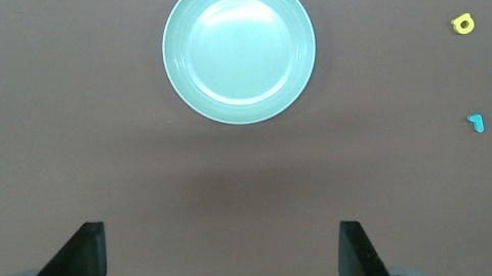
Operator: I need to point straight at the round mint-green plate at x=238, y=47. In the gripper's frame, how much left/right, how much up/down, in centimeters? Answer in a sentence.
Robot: Shift 0.4 cm left and 7.3 cm up.
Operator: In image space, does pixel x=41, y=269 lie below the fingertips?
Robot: Yes.
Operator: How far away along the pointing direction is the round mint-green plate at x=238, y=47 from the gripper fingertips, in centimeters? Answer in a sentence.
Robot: It's 37.5 cm.
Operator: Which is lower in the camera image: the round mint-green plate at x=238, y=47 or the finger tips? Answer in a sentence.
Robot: The finger tips are lower in the camera image.
